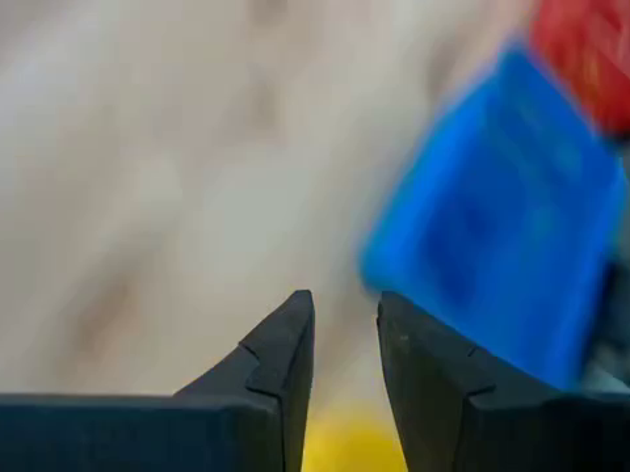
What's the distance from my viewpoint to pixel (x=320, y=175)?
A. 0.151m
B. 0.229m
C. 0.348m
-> B
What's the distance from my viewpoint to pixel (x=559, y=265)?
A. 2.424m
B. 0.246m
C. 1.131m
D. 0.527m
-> B
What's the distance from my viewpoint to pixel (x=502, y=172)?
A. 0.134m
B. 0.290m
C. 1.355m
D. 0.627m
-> B
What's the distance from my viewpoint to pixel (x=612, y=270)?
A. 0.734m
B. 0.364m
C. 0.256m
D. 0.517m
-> C
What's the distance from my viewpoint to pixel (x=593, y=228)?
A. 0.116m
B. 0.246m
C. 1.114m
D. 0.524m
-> B
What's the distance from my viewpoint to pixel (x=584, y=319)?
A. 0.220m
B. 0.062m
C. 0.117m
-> A
